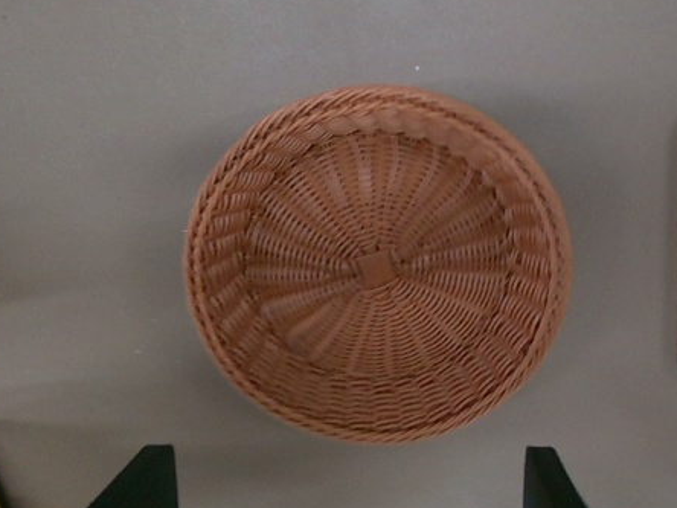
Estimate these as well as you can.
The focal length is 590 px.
Prompt: Now find how far the spot at pixel <41, 31> is from the spot at pixel <192, 192>.
(1) 0.16 m (2) 0.05 m (3) 0.09 m (4) 0.03 m
Response: 1

Prompt: Tell me how far into the scene the spot at pixel <192, 192> sits, measured from the camera.
(1) 0.49 m (2) 0.96 m (3) 0.25 m (4) 1.88 m
Response: 1

Prompt: Is the spot at pixel <420, 330> nearer the camera than the spot at pixel <529, 12>, or is it the reverse?
(1) the spot at pixel <529, 12> (2) the spot at pixel <420, 330>
Response: 1

Prompt: How far apart, point to point, are the spot at pixel <529, 12> and the spot at pixel <84, 347>?
(1) 0.30 m (2) 0.46 m (3) 0.19 m
Response: 2

